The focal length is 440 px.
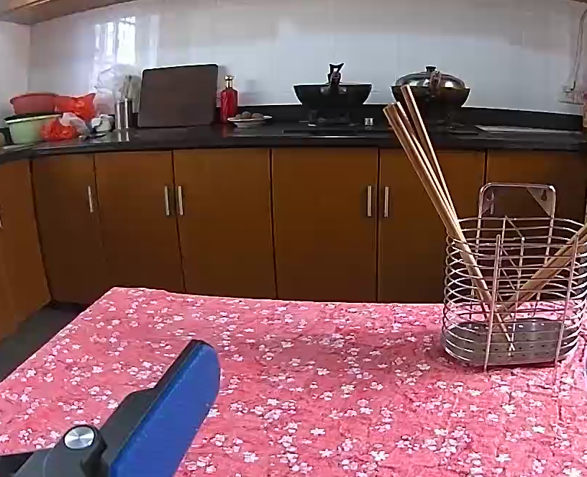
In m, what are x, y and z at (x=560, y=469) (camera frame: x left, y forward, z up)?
(-0.176, 0.241, -0.170)

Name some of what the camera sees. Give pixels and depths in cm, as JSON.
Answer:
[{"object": "tablecloth", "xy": [369, 464], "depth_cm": 28.4}]

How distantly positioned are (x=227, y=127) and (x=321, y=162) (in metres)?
0.525

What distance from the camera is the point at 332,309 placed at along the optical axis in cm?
53.1

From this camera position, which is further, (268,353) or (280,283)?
(280,283)

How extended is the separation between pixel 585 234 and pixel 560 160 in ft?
4.041

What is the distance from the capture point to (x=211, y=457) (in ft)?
0.981

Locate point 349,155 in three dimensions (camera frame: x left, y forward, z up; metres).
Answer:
(-0.186, 1.468, 0.280)

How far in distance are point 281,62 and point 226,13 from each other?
1.263 feet

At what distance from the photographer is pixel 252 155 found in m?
1.522

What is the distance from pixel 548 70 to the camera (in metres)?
1.741

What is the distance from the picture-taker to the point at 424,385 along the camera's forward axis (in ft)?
1.214

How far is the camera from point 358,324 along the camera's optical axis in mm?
488

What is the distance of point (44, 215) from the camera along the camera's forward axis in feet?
5.765

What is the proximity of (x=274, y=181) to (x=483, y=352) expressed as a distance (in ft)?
3.970

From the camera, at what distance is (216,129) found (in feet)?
5.923

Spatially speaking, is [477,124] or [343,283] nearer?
[343,283]

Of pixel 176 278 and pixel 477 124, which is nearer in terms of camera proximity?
pixel 176 278
